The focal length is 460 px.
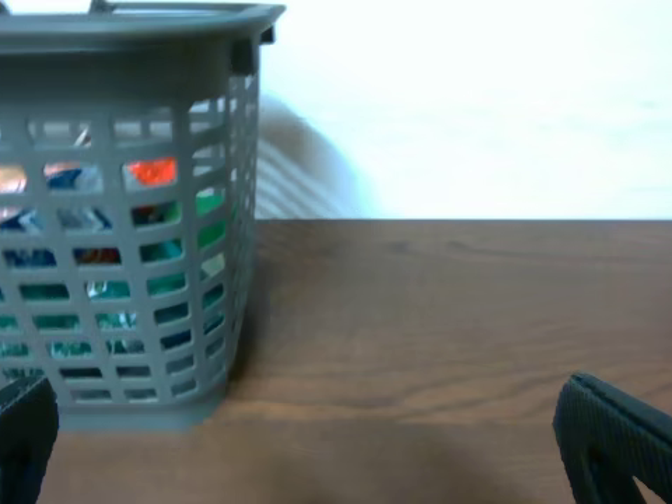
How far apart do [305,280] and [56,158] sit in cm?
34.1

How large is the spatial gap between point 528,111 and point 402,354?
0.371 meters

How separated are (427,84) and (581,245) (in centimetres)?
28.4

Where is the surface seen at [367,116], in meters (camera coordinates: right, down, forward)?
(0.039, -0.173, 0.584)

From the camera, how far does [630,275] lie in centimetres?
53.9

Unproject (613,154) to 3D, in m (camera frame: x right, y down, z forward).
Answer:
(0.367, -0.129, 0.618)

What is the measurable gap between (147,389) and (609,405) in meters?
0.289

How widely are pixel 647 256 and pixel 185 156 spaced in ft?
1.913

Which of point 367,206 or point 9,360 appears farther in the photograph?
point 367,206

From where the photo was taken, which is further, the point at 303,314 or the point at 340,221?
the point at 340,221

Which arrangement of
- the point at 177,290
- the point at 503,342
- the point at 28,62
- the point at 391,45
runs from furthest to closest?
the point at 391,45
the point at 503,342
the point at 177,290
the point at 28,62

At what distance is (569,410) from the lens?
0.304ft

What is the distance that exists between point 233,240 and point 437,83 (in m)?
0.395

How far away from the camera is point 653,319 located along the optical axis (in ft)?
1.531

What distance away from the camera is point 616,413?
7.9 cm

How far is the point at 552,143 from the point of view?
23.98 inches

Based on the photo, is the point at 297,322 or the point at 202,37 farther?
the point at 297,322

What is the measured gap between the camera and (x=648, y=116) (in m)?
0.596

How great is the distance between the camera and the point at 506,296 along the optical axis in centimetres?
49.7

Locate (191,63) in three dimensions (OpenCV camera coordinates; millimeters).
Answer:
(-62, -81, 191)

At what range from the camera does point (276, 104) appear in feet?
1.880

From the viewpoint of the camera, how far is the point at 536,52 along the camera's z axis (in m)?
0.554

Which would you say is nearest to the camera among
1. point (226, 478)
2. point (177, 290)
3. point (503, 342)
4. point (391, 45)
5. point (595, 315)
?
point (177, 290)
